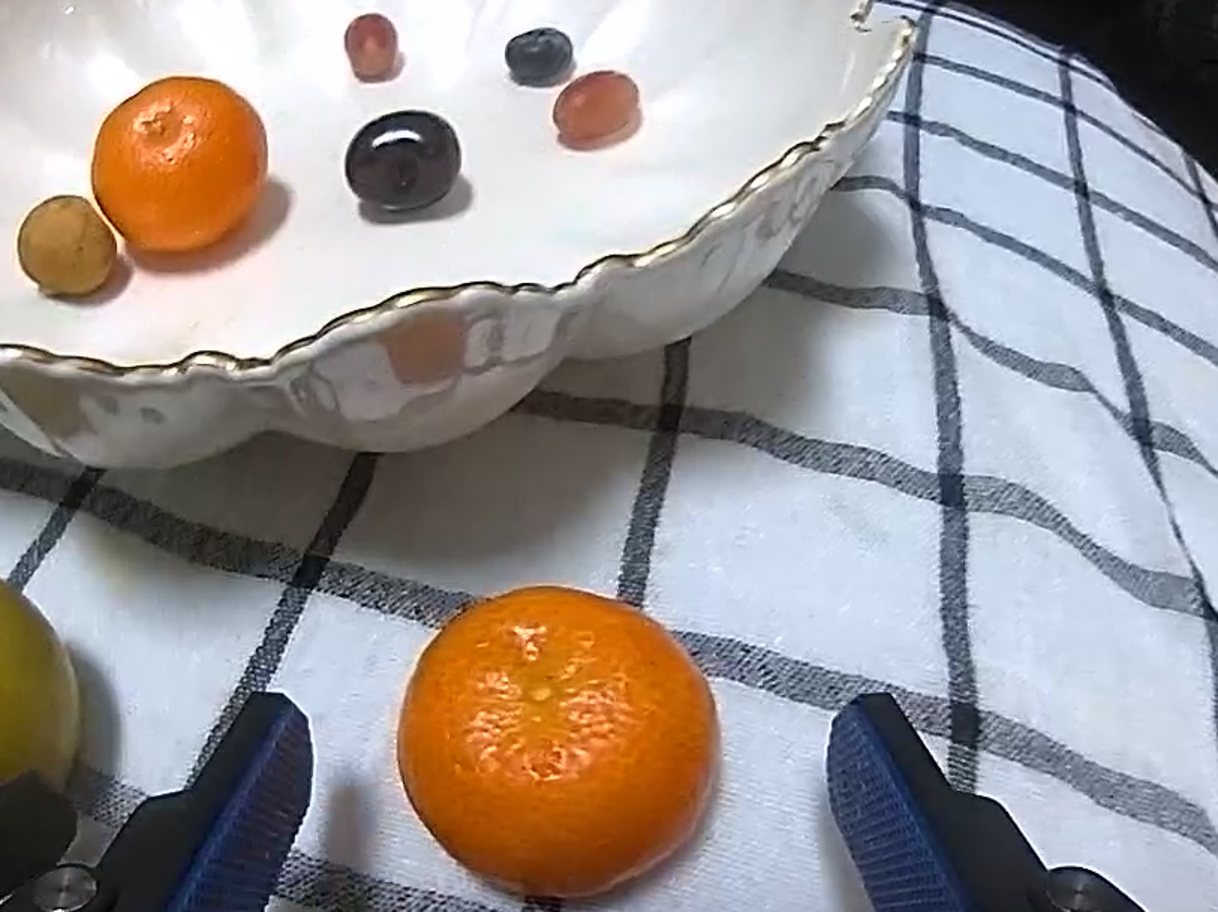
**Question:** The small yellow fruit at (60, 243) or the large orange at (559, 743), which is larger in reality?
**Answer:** the large orange

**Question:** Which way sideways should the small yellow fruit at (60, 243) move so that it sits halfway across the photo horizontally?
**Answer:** right

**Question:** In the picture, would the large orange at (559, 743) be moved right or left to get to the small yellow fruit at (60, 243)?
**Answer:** left

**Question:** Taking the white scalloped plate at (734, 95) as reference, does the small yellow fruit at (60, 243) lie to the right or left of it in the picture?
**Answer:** left

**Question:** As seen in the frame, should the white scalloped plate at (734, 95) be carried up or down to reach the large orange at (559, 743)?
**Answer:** down

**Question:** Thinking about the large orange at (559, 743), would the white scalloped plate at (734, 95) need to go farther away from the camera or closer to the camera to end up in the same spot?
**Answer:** closer

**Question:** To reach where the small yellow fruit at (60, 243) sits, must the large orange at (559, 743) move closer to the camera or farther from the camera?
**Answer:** farther

